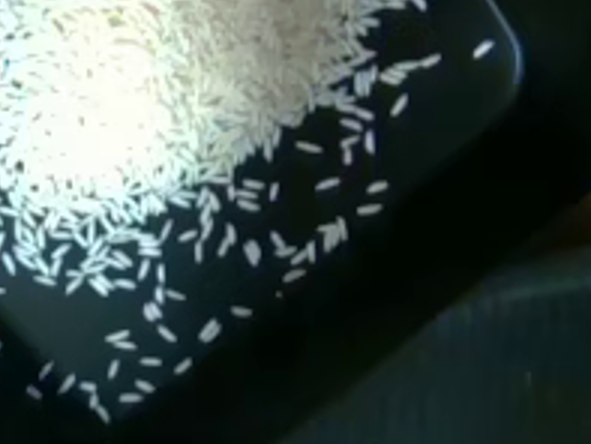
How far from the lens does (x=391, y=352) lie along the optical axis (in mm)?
283

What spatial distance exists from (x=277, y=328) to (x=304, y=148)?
5.2 centimetres

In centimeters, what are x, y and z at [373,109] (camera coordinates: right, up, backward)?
(2.0, 3.1, -28.1)

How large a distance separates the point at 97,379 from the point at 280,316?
0.182ft

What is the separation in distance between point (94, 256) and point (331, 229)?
0.225 ft

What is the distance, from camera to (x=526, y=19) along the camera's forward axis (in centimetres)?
28.1

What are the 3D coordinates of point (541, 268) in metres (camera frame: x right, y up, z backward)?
(0.070, -0.014, -0.314)

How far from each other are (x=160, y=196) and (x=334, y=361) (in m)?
0.068

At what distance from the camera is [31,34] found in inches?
9.45

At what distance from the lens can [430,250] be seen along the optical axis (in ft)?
0.946

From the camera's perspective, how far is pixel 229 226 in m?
0.277

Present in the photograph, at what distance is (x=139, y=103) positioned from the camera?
0.256 m

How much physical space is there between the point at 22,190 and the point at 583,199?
0.494 feet

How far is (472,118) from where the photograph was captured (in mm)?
293

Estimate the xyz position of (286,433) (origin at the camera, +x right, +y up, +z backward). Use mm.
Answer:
(-4, -59, -282)

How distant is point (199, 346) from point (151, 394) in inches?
0.78

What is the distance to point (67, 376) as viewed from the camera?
27.3cm

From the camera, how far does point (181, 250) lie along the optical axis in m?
0.274
